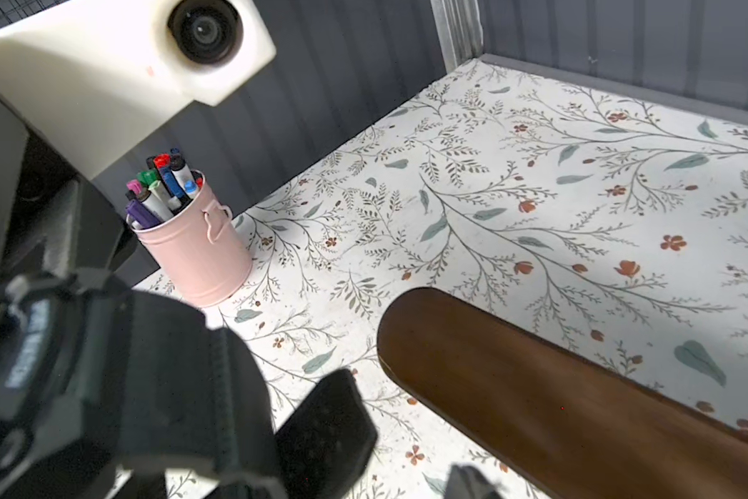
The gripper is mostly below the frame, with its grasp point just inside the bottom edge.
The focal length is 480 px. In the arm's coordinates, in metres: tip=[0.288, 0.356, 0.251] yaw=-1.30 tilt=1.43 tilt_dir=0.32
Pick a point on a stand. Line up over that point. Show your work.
Stand: at (647, 450)
Where the gripper would land: (312, 492)
Offset right in the image ≈ 0.083 m
Offset up in the image ≈ 0.037 m
Image right, in the arm's axes = (cos(yaw), sin(yaw)) = (cos(-1.30), sin(-1.30)) = (0.267, -0.964)
Image up, in the arm's axes = (-sin(yaw), cos(yaw)) = (0.964, 0.267)
Move = offset right × image right + offset up × image up = 0.083 × (0.267, -0.964) + 0.037 × (0.964, 0.267) = (0.058, -0.070) m
New position = tip + move = (0.288, 0.356) + (0.058, -0.070) = (0.346, 0.286) m
Length of the move = √(0.058² + (-0.070)²) = 0.091 m
Already lined up (within 0.02 m)? 0.091 ≥ 0.02, so no
